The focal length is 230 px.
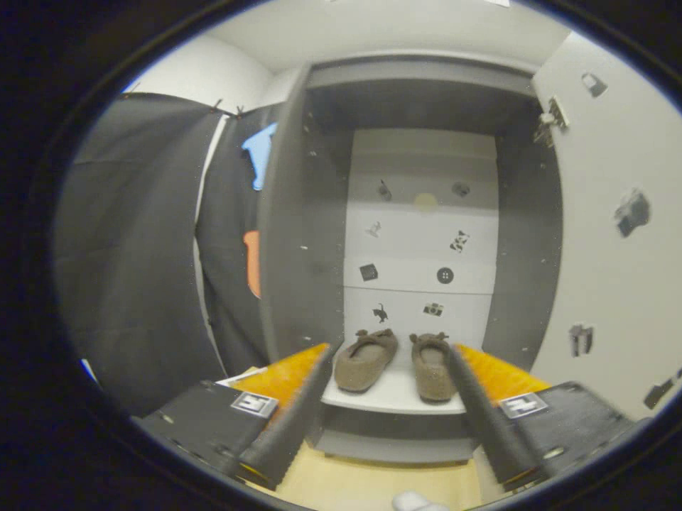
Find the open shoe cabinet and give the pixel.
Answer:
(417, 106)

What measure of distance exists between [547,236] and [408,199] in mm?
312

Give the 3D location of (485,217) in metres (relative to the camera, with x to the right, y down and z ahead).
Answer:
(0.314, -0.100, 0.427)

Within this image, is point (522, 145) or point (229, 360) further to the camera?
point (229, 360)

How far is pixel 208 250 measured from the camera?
2.887 feet

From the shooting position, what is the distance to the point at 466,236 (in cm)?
44.3

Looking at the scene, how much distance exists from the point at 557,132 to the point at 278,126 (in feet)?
1.23

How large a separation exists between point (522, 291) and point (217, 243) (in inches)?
40.21

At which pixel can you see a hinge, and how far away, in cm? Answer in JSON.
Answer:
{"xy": [551, 119], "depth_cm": 14.8}

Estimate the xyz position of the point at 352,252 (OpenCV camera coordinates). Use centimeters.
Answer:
(2.5, -0.8, 52.1)

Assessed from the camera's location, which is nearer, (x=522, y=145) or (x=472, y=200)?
(x=522, y=145)

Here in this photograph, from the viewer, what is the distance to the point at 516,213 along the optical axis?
328 mm

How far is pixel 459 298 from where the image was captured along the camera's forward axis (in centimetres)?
45.8

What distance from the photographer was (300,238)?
32.4 cm

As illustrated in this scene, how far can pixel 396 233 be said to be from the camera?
48.9 centimetres

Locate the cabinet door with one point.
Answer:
(637, 233)

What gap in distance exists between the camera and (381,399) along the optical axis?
287 millimetres

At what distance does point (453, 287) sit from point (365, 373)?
11.59 inches

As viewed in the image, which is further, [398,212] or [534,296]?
[398,212]

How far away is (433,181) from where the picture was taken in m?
0.46

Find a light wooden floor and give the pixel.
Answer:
(367, 486)
